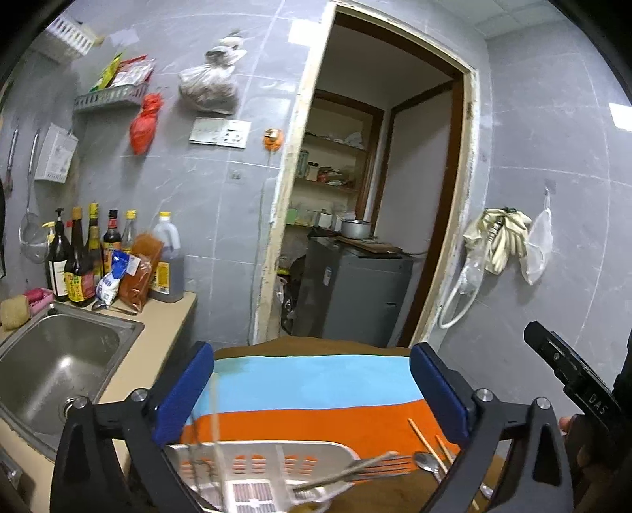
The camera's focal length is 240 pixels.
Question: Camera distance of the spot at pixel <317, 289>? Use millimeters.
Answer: 1433 mm.

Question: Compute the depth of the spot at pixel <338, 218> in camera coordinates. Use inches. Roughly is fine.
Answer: 76 in.

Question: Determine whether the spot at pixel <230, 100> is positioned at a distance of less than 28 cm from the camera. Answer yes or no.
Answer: No.

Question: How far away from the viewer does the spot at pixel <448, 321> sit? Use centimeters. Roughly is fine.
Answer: 94 cm.

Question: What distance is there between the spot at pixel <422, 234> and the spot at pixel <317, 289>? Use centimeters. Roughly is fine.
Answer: 70 cm.

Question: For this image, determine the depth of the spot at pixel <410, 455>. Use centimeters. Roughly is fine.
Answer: 29 cm.

